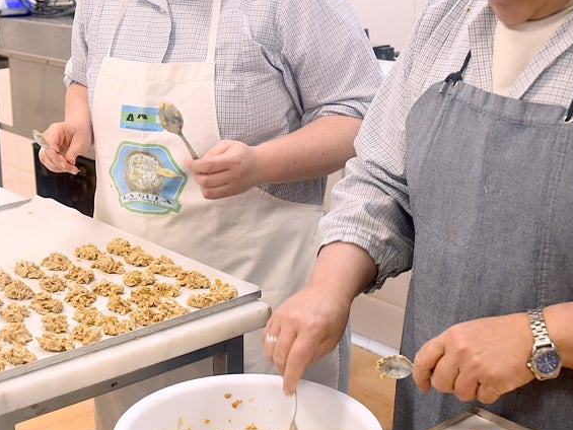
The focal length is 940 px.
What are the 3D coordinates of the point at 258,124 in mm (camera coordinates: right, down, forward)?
(-65, -205, 2126)

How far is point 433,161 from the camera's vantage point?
149cm

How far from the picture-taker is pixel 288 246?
2218 mm

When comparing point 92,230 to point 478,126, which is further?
point 92,230

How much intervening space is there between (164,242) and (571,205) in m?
1.09

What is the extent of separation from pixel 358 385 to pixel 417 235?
6.95 feet

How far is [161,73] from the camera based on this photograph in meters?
2.12

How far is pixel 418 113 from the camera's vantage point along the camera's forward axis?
154 centimetres

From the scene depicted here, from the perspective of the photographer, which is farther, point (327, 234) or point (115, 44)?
point (115, 44)

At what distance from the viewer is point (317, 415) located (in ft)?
4.77

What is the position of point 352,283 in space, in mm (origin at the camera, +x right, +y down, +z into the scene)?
(106, 111, 1569)

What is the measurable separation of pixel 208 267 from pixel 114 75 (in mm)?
553

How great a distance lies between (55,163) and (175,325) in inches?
33.1

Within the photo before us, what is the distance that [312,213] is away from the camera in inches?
88.5

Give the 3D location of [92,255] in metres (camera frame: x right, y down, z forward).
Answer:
(-0.41, 0.09, 1.97)

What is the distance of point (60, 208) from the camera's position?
229 centimetres

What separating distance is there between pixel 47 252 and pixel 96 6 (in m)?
0.66

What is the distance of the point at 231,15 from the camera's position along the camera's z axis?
2107 mm

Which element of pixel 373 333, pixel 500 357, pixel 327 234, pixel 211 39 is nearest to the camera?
pixel 500 357

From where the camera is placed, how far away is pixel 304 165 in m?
2.07

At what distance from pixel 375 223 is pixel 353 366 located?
7.13ft

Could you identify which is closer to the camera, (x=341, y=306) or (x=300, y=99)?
(x=341, y=306)

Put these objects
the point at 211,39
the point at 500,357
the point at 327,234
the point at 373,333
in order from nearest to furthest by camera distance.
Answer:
the point at 500,357 < the point at 327,234 < the point at 211,39 < the point at 373,333
